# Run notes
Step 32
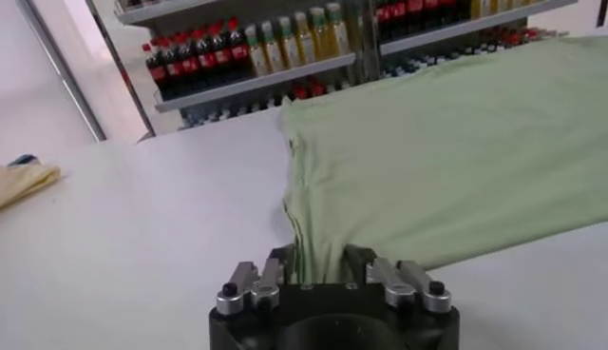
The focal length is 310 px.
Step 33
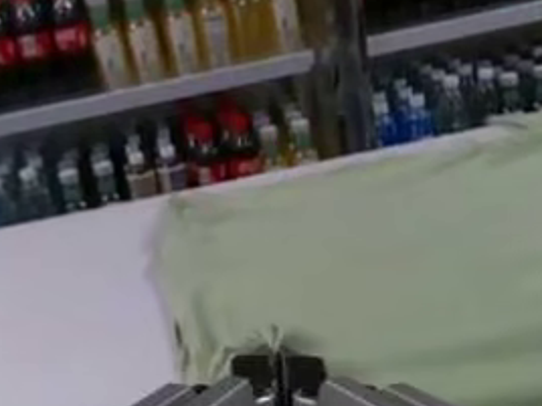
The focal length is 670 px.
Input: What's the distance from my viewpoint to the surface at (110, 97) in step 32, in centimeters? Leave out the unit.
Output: 186
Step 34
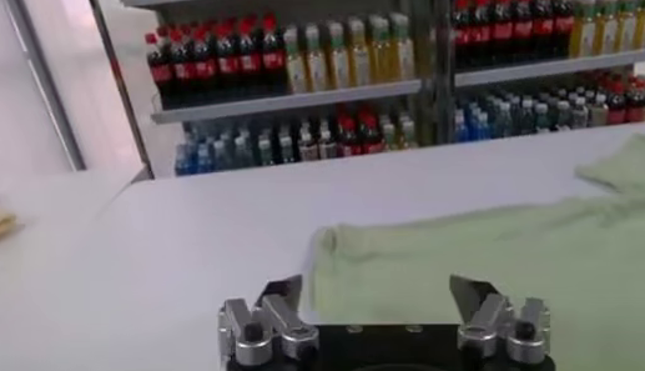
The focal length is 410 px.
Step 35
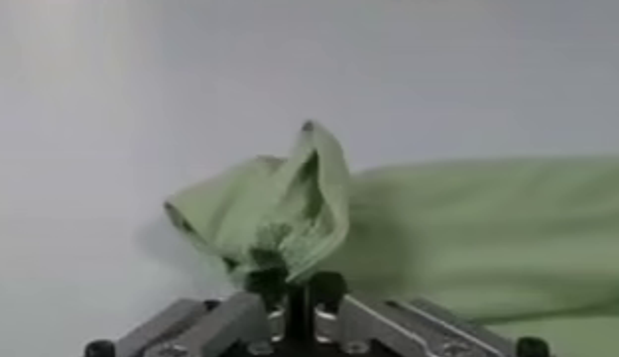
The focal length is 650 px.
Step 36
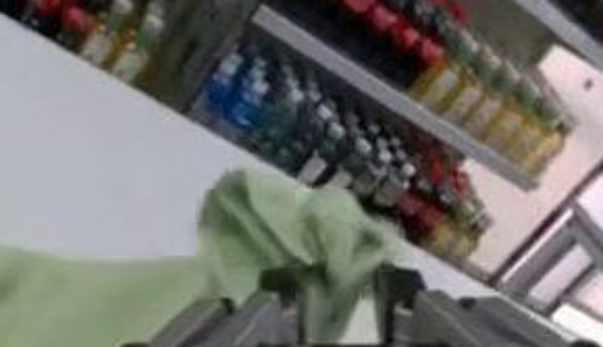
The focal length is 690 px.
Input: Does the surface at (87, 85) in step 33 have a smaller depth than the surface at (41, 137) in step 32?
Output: Yes
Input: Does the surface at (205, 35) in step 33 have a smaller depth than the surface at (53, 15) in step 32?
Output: Yes
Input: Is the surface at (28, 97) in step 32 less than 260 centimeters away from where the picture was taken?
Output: Yes
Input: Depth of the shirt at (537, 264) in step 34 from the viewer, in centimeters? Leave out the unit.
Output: 36
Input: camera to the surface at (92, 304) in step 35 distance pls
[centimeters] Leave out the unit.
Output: 24
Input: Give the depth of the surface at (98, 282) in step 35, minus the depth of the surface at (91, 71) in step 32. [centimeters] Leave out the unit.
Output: -154
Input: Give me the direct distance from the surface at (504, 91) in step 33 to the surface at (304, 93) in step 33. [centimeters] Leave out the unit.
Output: 44
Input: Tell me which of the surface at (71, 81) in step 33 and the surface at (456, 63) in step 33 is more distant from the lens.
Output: surface at (456, 63) in step 33
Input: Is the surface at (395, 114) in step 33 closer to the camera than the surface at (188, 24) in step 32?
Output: No
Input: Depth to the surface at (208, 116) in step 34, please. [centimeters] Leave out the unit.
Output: 132
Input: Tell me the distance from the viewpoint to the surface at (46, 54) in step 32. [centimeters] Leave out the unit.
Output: 167
